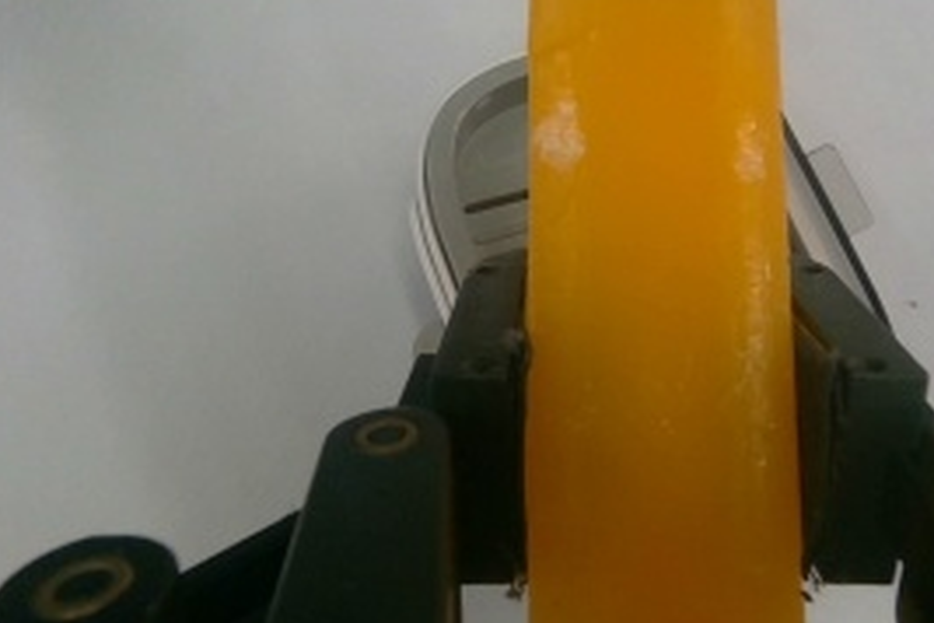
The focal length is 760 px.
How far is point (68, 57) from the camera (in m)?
0.23
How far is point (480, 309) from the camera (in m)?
0.09
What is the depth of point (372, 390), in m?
0.21
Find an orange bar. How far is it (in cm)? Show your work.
Pixel: (659, 449)
Opposite edges: (529, 298), (788, 293)
Apparent size = √((788 − 529)² + (298 − 293)²) = 259 px
Real size ≈ 2.8 cm
Distance = focal length × real size / apparent size = 760 × 2.8 / 259 = 8.2 cm
